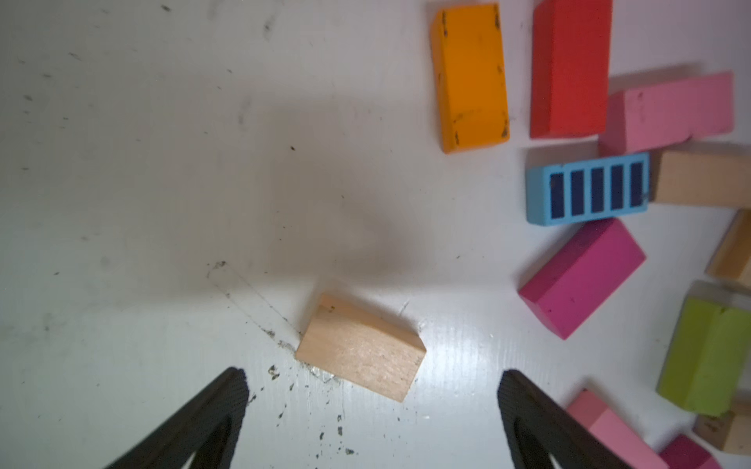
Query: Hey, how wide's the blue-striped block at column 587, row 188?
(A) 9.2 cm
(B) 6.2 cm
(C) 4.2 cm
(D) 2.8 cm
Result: D
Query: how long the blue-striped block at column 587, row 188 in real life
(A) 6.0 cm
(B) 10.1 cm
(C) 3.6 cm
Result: A
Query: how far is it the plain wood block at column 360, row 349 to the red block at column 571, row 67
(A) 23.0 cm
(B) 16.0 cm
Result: B
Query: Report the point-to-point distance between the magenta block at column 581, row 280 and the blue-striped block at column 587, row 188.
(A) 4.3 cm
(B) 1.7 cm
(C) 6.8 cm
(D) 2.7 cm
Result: A
